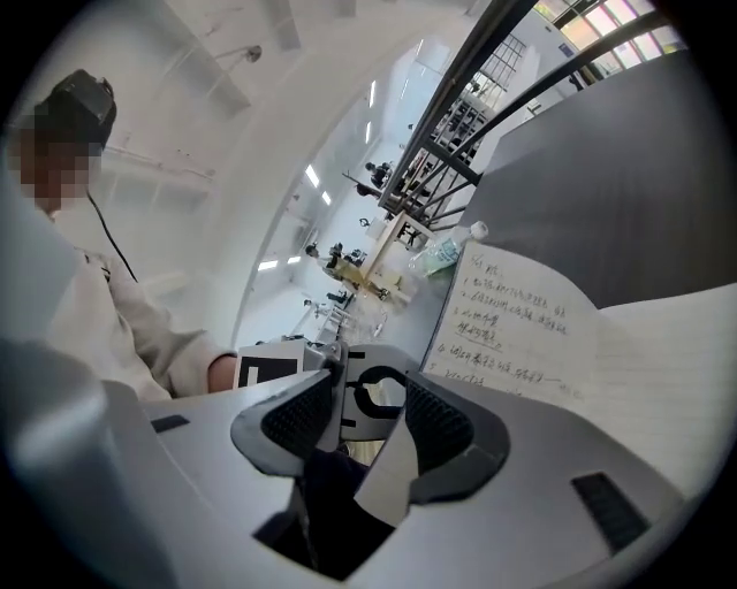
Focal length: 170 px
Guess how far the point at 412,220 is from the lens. Approx. 156.2 centimeters.
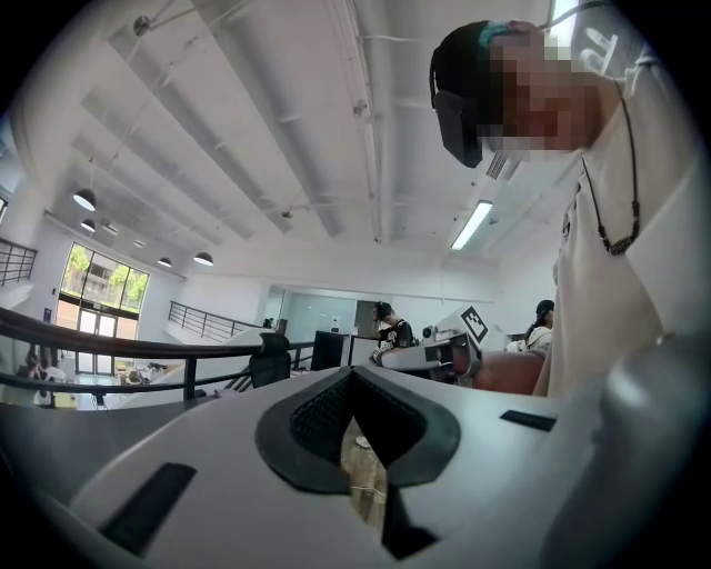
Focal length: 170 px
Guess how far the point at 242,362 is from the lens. Approx. 220.1 centimeters.
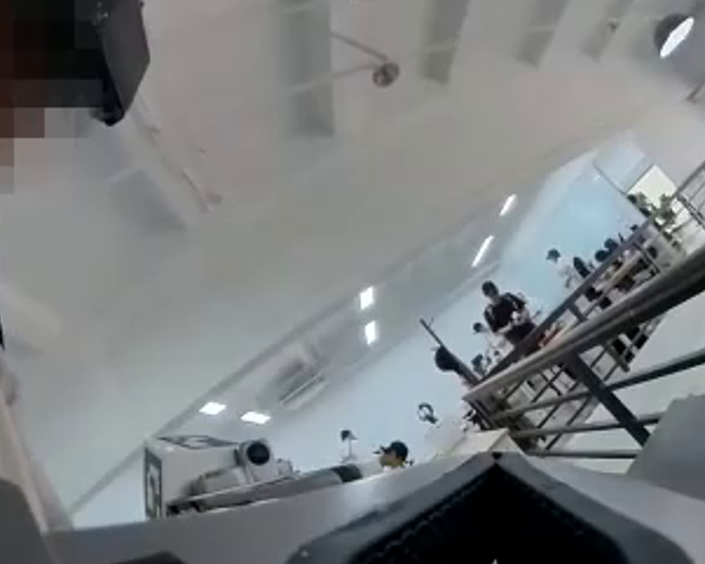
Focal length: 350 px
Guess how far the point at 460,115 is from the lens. Approx. 317.5 centimeters.
